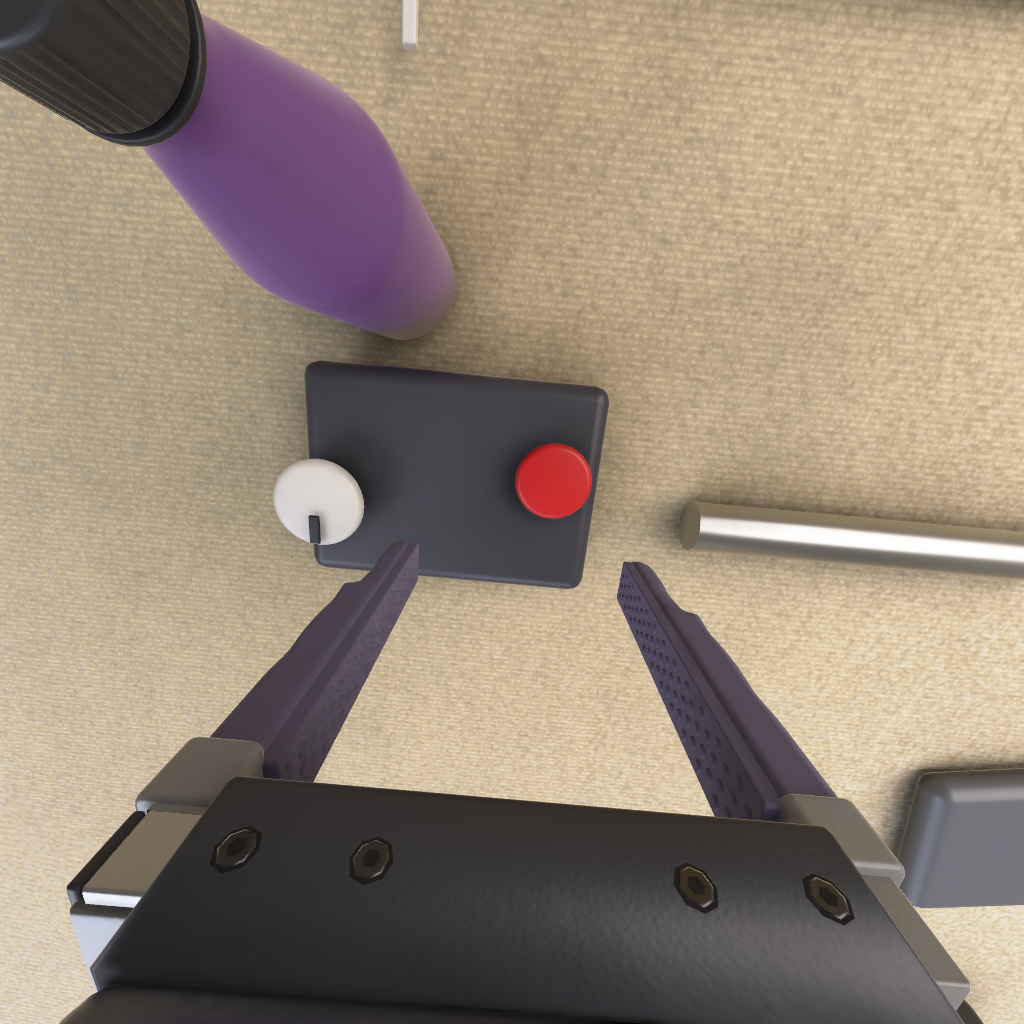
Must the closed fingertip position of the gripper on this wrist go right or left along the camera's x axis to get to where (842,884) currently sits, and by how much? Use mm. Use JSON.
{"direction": "right", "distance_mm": 36}

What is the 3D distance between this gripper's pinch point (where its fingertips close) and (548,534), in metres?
0.054

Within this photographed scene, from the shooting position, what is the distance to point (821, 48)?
0.639 ft

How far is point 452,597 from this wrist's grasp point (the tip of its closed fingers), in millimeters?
131

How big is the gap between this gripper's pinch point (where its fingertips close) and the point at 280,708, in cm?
10.1

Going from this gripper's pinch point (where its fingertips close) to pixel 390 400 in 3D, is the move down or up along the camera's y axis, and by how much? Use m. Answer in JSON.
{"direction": "up", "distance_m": 0.077}

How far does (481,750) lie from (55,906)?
45.1 centimetres

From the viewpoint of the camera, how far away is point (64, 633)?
299 millimetres

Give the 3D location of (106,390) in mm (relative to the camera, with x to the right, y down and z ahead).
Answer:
(-243, -73, 247)

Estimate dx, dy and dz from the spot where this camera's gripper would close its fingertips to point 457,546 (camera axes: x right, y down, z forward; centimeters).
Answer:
(-3.2, -0.5, 5.3)

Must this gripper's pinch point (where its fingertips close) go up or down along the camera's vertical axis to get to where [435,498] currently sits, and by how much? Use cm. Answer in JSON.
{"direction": "up", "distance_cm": 3.1}

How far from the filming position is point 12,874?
1.236 ft

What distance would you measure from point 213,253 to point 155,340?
0.062 metres

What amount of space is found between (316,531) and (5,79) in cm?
15.5

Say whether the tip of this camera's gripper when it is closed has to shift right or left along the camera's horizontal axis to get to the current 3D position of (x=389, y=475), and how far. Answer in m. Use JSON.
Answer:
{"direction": "left", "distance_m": 0.065}

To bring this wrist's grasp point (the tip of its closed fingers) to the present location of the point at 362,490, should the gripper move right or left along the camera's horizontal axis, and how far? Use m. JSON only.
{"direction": "left", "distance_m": 0.079}

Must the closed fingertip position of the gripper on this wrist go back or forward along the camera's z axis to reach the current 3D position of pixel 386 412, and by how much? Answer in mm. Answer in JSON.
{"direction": "forward", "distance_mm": 33}

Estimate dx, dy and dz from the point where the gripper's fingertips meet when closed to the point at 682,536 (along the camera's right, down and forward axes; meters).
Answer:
(0.104, -0.008, 0.091)

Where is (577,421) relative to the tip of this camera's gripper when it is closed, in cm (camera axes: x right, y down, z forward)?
(2.9, -6.7, 3.2)

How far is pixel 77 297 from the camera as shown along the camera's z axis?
233 mm
